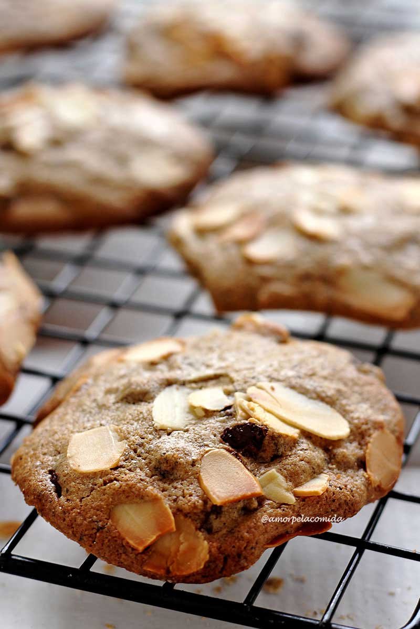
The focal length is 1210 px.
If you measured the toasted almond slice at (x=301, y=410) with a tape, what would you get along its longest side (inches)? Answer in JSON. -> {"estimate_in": 0.8}
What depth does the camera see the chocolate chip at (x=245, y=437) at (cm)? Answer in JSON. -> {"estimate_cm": 22.6}
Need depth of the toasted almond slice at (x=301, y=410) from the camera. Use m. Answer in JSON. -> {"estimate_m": 0.234}
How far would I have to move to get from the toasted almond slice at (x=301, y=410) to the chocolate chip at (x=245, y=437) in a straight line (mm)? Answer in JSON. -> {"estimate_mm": 15}
